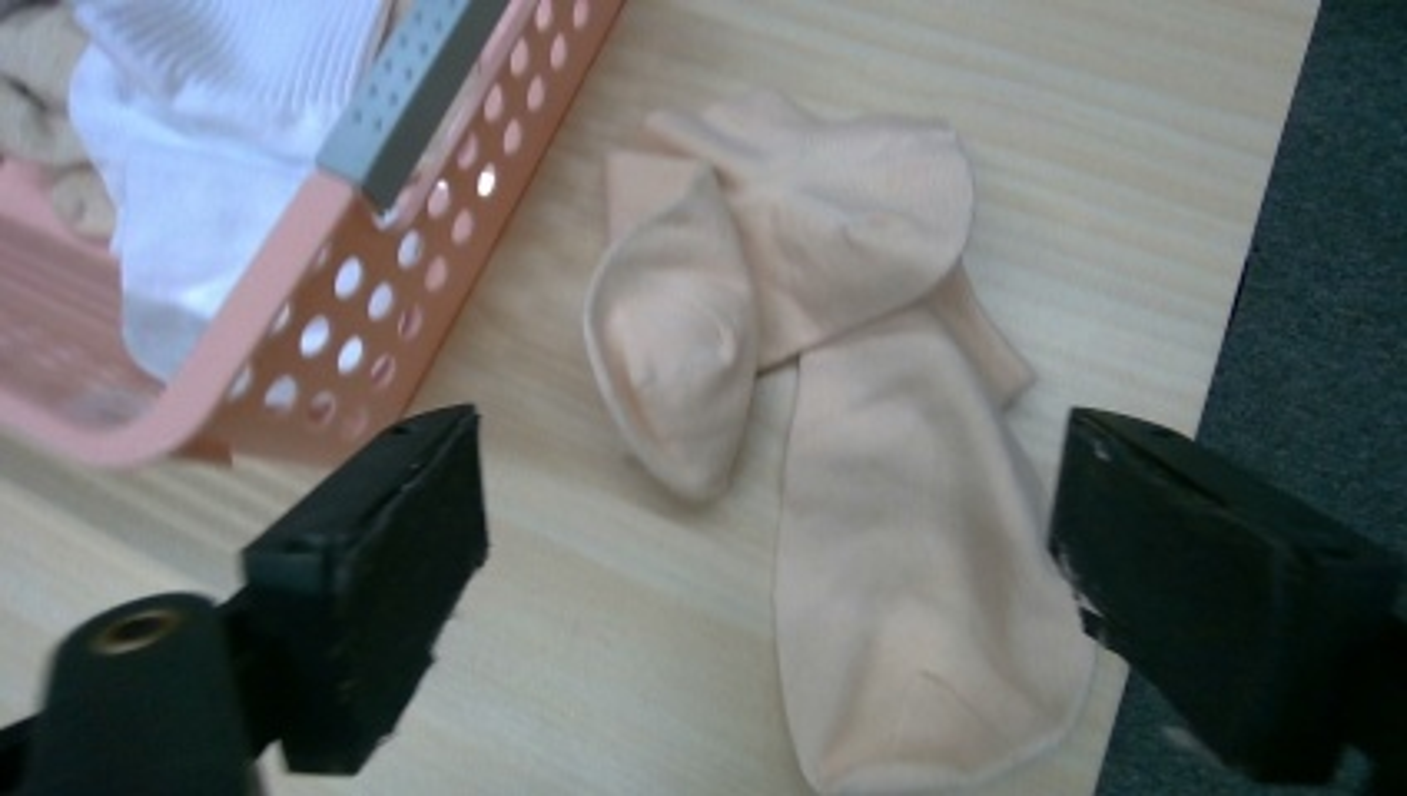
**What's the biggest dimension of the sock at (x=671, y=313), in meters? Number only.**
0.100

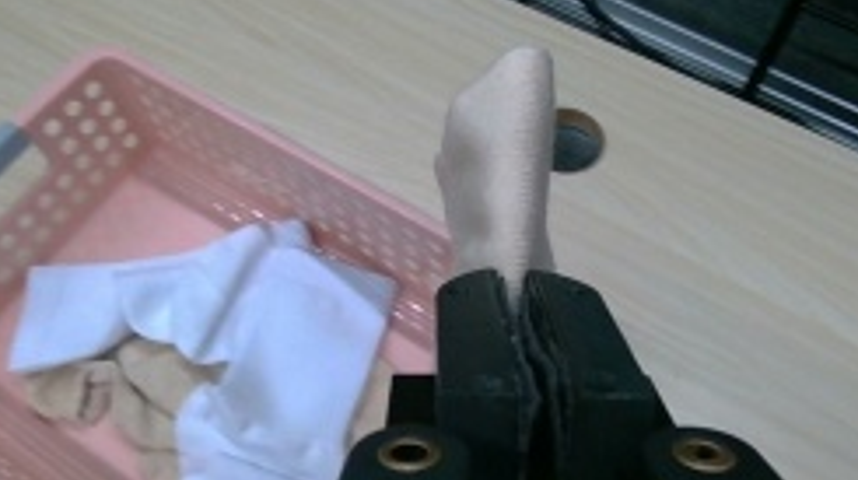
**What's the biggest dimension of the beige sock at (x=71, y=390), in meters? Number only.**
0.044

